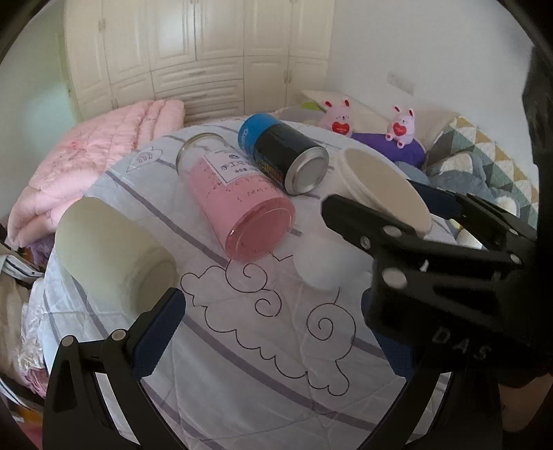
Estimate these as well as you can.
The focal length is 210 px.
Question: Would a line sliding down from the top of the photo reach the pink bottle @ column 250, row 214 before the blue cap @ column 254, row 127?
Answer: no

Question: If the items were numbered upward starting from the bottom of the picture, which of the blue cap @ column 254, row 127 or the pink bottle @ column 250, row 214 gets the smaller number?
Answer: the pink bottle

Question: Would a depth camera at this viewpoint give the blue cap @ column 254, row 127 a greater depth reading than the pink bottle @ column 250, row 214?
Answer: yes

